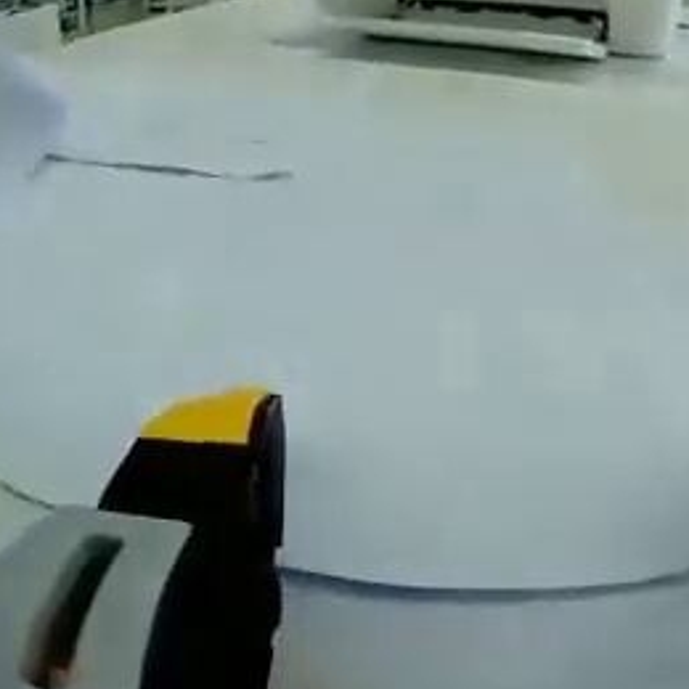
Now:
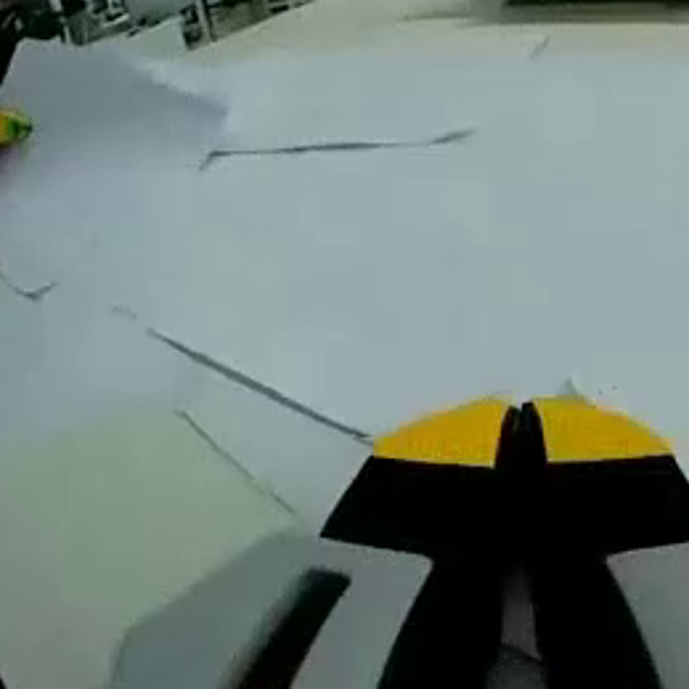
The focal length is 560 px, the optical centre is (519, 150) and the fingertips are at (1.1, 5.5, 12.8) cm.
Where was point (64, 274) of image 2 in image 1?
out of view
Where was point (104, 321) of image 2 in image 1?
out of view
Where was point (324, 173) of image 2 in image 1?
[157, 194]
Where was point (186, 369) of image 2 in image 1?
[3, 382]
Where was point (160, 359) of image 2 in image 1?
out of view
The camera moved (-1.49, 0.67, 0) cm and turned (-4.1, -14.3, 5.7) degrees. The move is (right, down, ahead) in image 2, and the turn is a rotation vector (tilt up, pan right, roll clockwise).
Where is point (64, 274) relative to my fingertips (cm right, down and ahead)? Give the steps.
In image 1: out of view, so can't triangulate
Depth by eye ~ 21.2 cm
Right of the camera ~ -23.4 cm
Down from the camera ~ 6.4 cm
Offset = (right, down, depth) - fingertips = (-23.4, 6.4, 21.2) - (1.1, 5.5, 12.8) = (-24.5, 0.9, 8.4) cm
Between the fingers? no
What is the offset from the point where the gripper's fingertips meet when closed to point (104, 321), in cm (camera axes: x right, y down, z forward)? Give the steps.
In image 1: out of view, so can't triangulate
Depth by eye ~ 17.4 cm
Right of the camera ~ -16.9 cm
Down from the camera ~ 7.0 cm
Offset = (right, down, depth) - fingertips = (-16.9, 7.0, 17.4) - (1.1, 5.5, 12.8) = (-18.0, 1.5, 4.6) cm
Between the fingers? no
